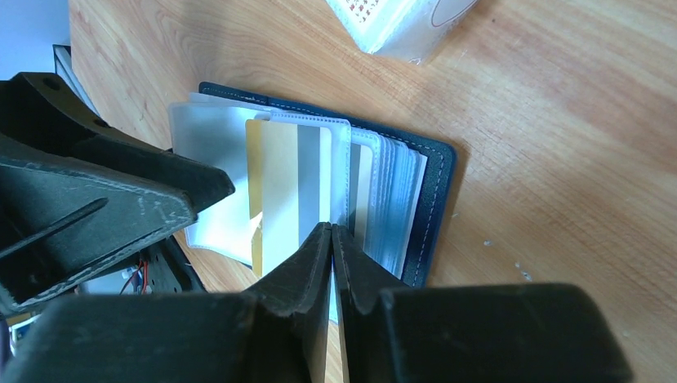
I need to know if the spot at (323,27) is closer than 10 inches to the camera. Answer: Yes
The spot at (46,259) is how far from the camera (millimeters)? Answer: 146 millimeters
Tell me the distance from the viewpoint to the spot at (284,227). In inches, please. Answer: 6.8 inches
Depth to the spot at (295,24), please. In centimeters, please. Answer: 16.3 centimeters
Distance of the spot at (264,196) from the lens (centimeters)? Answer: 17.5 centimeters
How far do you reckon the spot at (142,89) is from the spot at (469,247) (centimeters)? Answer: 29.9 centimeters
